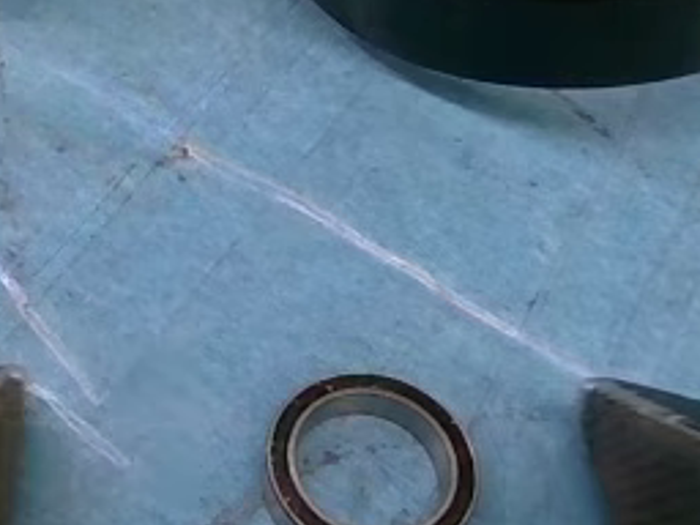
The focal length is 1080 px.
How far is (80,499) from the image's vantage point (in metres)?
0.10

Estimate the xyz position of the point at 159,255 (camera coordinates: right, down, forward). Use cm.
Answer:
(-2.0, -0.1, 11.4)

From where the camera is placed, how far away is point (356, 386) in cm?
10.6

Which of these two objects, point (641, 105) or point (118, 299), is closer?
point (118, 299)

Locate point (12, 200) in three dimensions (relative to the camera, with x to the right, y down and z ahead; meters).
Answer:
(-0.037, -0.007, 0.115)

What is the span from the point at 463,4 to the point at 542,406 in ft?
0.16

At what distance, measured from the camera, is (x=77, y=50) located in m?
0.13

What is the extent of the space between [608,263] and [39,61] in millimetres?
70

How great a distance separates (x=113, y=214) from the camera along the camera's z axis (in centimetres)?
11.7

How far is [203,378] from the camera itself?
106mm

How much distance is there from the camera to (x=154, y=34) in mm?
136

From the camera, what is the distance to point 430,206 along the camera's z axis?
0.12 meters

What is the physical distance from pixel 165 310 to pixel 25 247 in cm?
1.7

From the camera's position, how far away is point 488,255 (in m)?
0.12

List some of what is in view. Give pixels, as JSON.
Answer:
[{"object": "small metal ring", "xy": [370, 477]}]

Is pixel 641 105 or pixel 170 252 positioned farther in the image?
pixel 641 105

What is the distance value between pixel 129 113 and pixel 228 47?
0.02 meters

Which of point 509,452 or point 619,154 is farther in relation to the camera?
point 619,154
